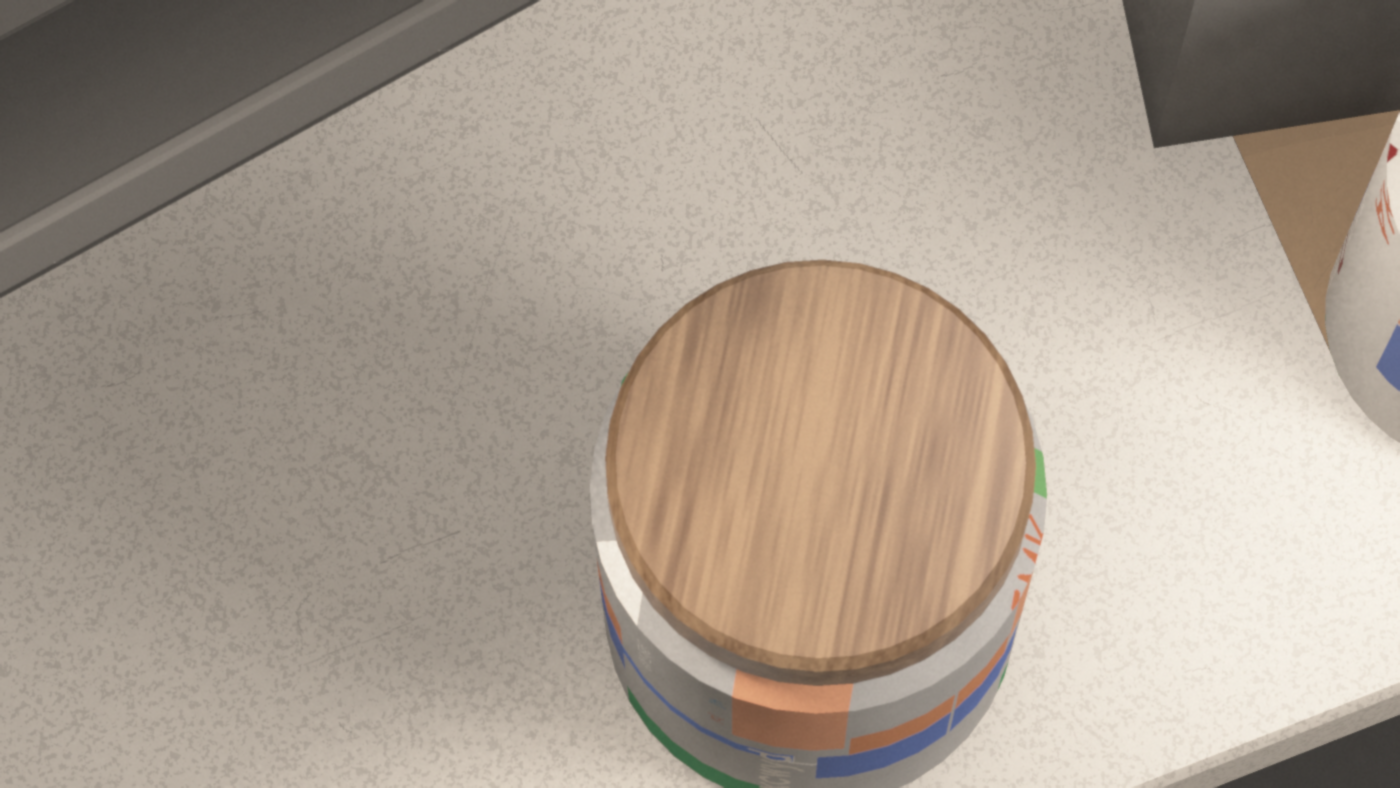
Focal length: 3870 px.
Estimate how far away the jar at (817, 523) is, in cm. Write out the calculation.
Actual size ≈ 8.4 cm
Endpoints: (592, 523), (1044, 523)
Apparent size = 1044 − 592 = 452 px
Depth = focal length × actual size ÷ apparent size = 3870 × 8.4 ÷ 452 = 71.9 cm
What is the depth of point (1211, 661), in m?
0.805
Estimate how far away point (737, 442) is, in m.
0.707
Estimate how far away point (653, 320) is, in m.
0.829
